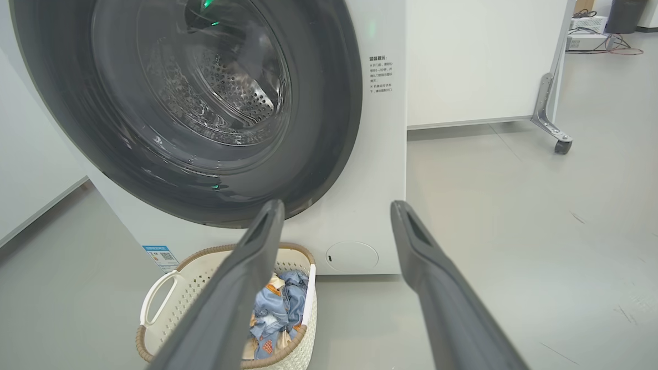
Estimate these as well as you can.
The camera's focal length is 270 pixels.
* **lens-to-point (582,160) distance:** 33.1 in
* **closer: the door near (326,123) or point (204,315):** point (204,315)
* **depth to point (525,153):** 36.2 in
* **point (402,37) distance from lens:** 12.3 in
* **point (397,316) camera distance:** 20.7 in
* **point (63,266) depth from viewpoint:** 30.3 in
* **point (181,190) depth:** 17.5 in
